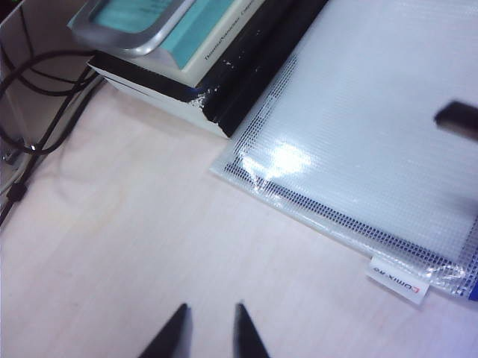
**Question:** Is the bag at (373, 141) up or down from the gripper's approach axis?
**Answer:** Down

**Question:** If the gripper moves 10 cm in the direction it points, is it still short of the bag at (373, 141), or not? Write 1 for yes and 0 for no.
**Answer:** 1

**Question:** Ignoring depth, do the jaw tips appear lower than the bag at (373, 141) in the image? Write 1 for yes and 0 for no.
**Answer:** 1

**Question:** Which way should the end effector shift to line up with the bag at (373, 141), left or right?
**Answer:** Right

